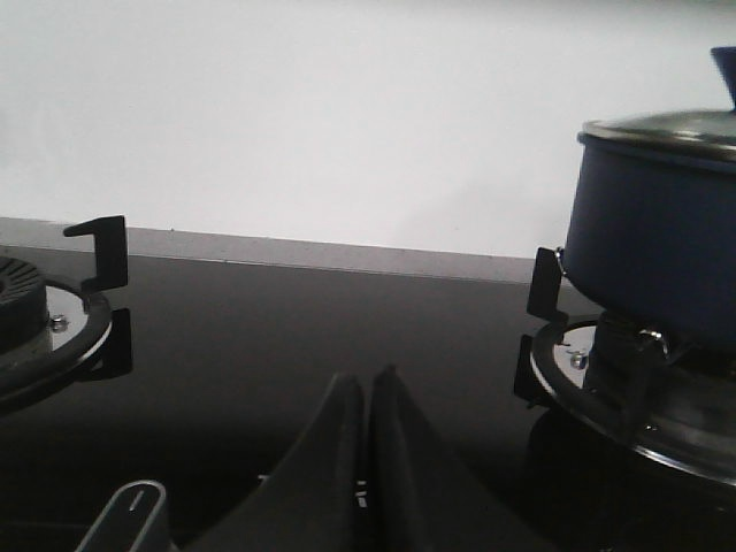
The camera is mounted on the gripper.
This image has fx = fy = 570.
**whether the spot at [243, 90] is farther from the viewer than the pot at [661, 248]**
yep

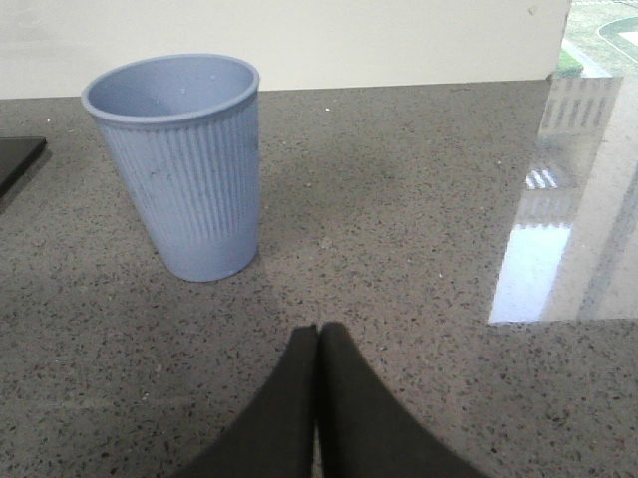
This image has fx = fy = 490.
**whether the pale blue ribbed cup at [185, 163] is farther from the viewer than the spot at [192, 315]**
nope

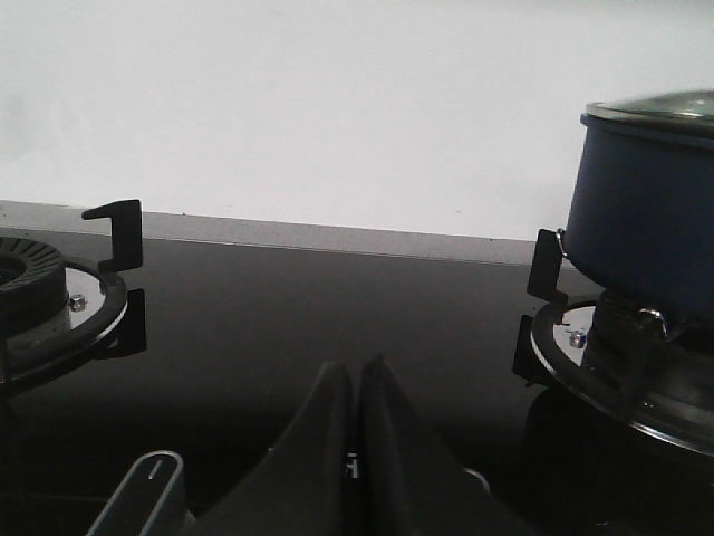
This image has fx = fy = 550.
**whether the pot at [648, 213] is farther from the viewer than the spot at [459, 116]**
nope

